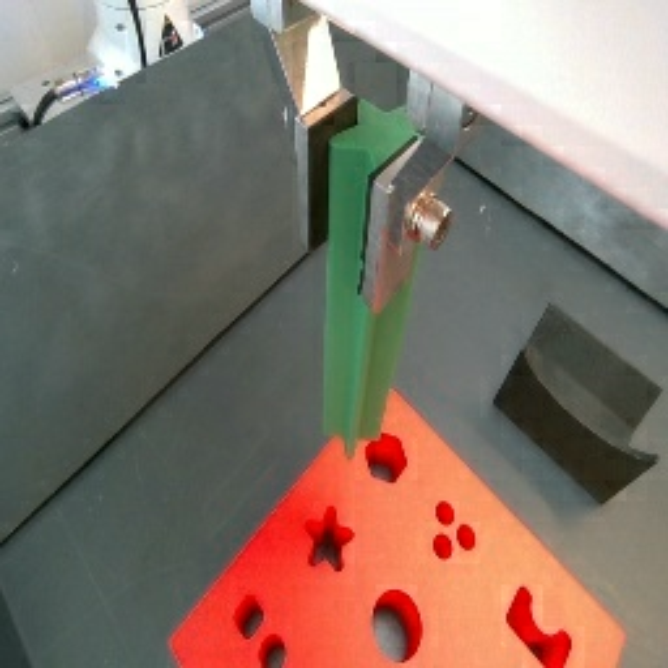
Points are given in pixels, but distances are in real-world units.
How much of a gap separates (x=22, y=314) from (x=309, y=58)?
0.34 metres

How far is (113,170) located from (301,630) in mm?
341

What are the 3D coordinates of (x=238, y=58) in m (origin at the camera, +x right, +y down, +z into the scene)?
(-0.097, -0.231, 0.448)

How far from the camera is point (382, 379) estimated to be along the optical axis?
20.3 cm

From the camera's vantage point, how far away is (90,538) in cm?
35.4

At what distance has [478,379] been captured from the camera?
44.1 cm

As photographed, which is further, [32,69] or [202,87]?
[32,69]

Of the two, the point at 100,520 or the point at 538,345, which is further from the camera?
the point at 538,345

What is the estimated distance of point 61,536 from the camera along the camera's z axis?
0.35 meters

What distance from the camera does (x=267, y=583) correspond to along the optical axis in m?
0.30

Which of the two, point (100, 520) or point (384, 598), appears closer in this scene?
point (384, 598)

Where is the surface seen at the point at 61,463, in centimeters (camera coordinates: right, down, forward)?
(-23.8, 8.5, 36.4)

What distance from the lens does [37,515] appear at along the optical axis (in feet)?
1.19

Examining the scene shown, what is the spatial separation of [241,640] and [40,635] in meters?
0.17

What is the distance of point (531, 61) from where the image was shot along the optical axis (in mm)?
68

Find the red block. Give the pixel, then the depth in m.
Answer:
(484, 596), 0.299 m

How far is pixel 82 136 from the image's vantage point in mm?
367

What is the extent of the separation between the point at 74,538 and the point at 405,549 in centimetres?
28.4
